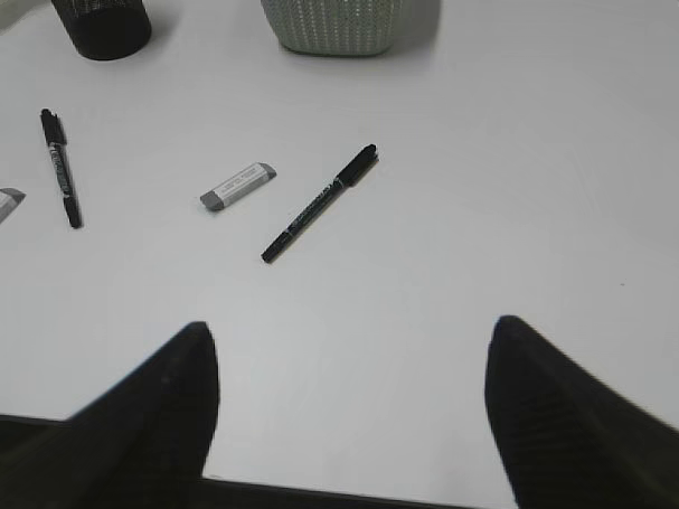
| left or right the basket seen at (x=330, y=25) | Left. |
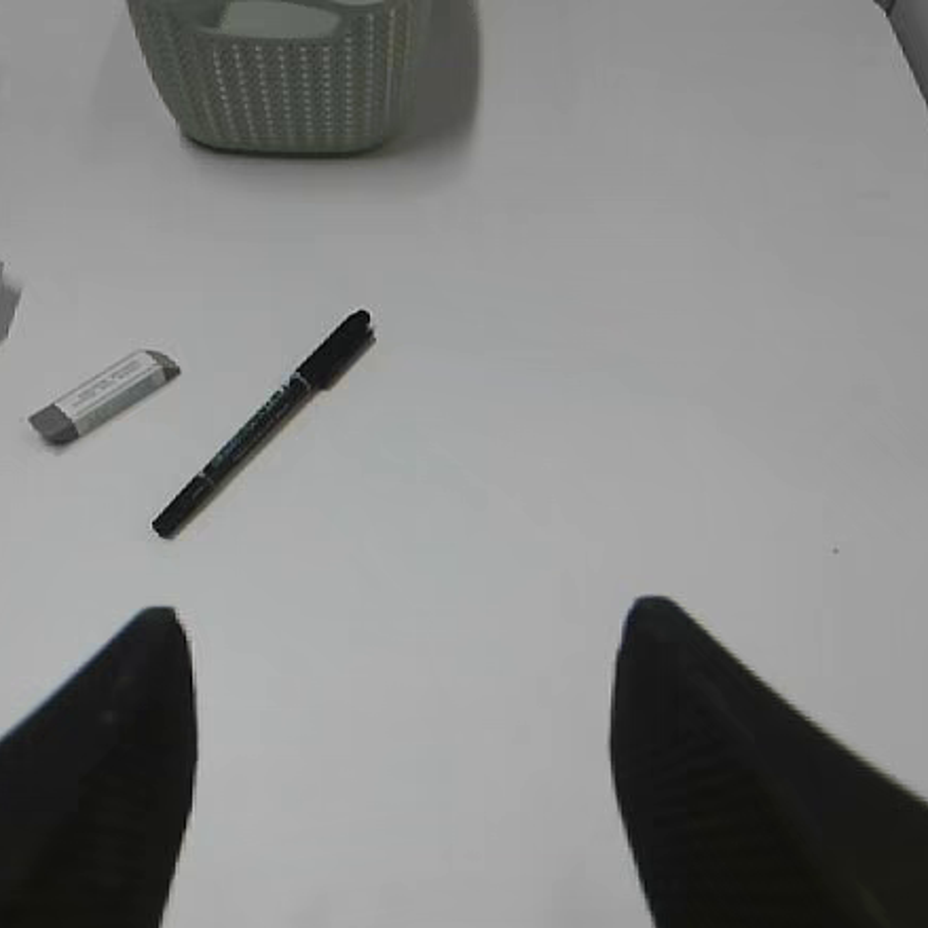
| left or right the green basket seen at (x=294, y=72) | Left. |
